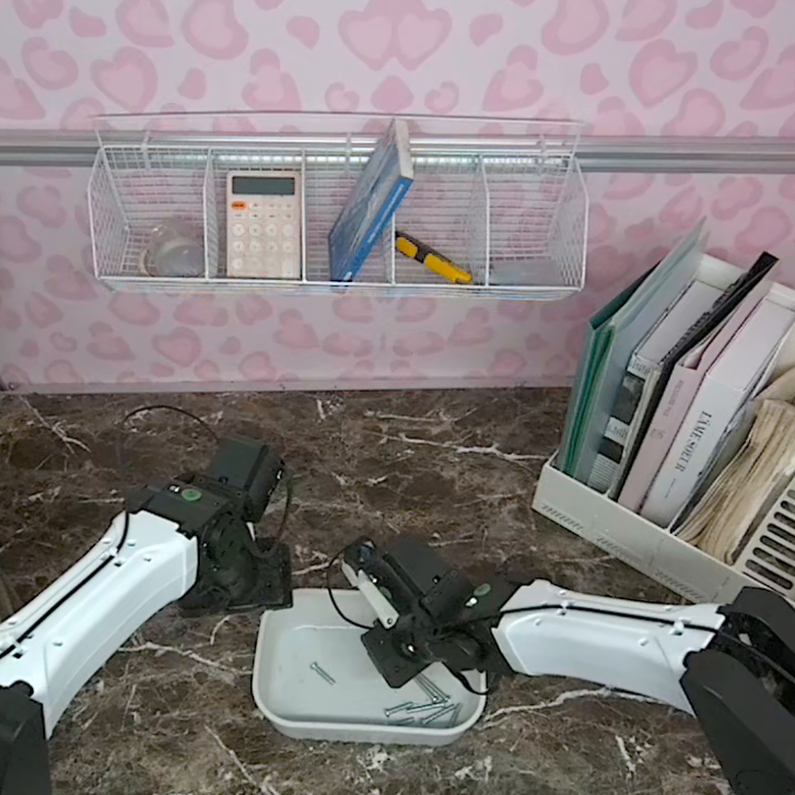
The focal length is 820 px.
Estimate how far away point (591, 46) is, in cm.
90.4
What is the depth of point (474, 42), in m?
0.904
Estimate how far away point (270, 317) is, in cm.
118.5
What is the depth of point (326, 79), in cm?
93.1
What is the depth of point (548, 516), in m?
1.073
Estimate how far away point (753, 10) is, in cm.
87.4
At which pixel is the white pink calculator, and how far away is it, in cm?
(262, 208), 96.6 cm
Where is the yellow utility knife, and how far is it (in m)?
(407, 246), 1.006 m
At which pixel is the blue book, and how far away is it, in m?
(389, 173), 0.883 m
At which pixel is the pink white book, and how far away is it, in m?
(727, 363), 0.889 m
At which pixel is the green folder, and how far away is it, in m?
(614, 335), 0.845 m
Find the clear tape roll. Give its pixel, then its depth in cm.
(167, 257), 95.6 cm
